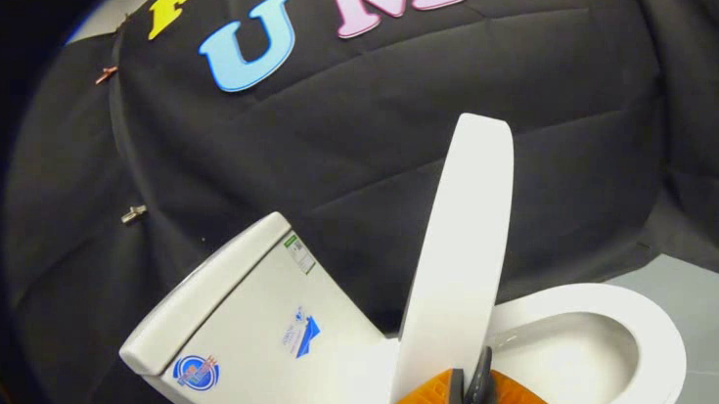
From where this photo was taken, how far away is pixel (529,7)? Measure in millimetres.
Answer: 607 millimetres
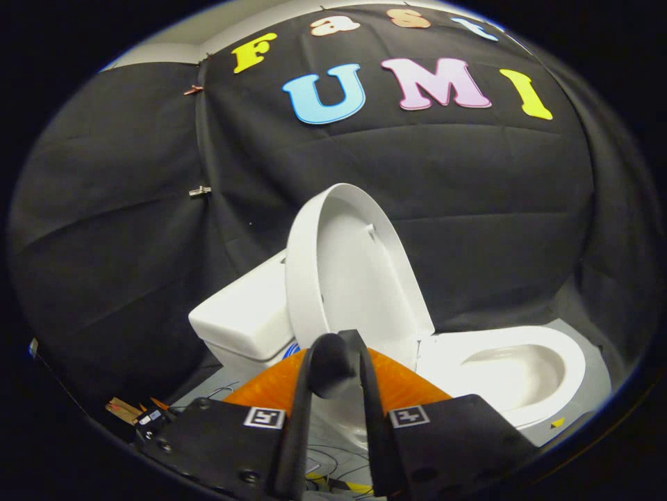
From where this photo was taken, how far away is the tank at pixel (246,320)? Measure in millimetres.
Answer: 157 millimetres
